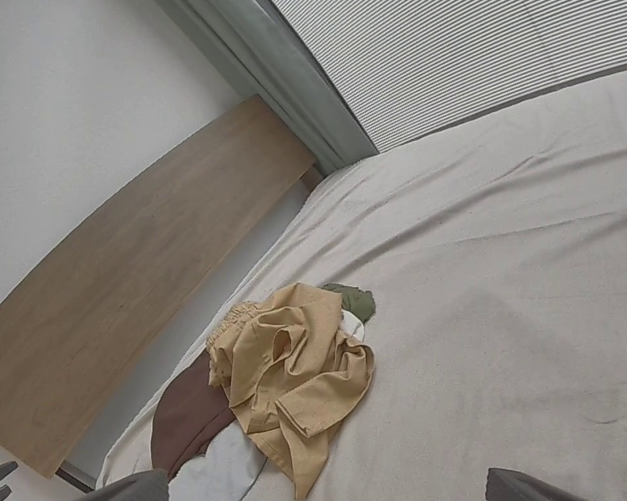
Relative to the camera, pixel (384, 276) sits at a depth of 62.5 centimetres.
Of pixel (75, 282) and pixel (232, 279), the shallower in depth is pixel (75, 282).
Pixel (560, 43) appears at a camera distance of 82.7 centimetres.
